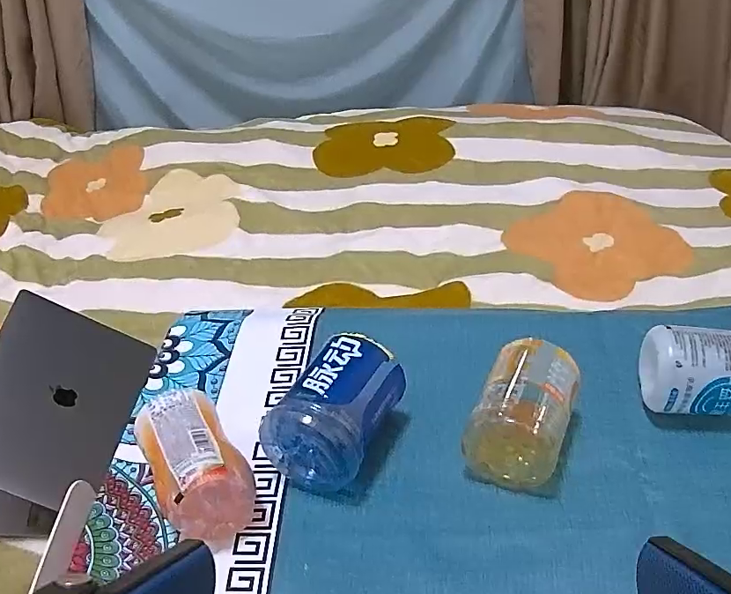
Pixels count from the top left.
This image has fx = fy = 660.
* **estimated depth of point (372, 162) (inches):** 46.0
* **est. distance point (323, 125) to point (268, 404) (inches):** 38.2
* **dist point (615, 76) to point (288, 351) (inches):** 52.2
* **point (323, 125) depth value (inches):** 52.5
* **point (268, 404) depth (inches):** 18.3
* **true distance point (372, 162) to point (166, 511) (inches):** 35.7
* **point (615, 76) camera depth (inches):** 58.5
